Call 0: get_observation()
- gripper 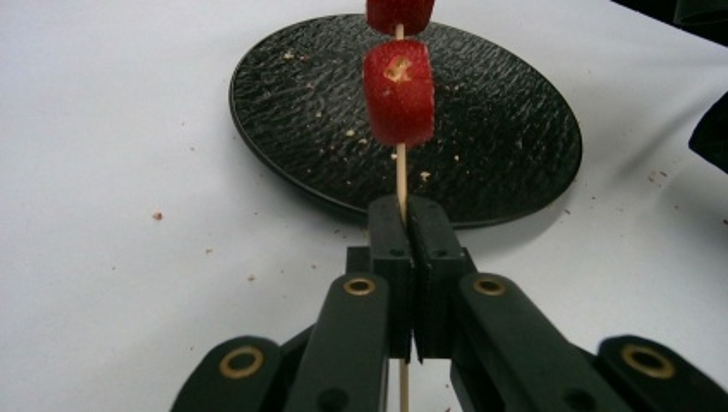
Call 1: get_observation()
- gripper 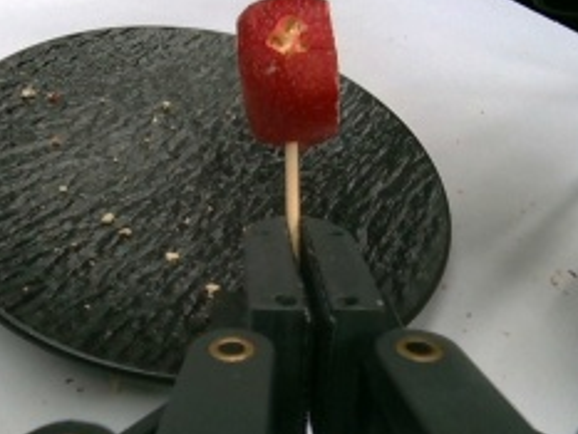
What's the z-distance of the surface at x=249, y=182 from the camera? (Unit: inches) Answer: 9.2
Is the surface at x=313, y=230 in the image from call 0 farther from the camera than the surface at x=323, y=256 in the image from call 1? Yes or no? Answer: yes
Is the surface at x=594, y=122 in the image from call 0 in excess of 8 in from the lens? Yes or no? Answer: yes
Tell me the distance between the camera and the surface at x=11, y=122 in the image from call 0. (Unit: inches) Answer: 7.9
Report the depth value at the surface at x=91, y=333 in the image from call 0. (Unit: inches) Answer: 5.4
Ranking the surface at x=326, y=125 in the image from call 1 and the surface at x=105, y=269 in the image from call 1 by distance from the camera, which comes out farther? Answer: surface at x=105, y=269 in the image from call 1
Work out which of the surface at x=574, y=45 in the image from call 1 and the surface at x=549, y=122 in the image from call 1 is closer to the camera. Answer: surface at x=549, y=122 in the image from call 1
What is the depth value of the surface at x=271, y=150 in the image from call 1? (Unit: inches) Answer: 10.0
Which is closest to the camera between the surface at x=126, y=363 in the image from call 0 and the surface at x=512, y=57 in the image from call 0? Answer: surface at x=126, y=363 in the image from call 0
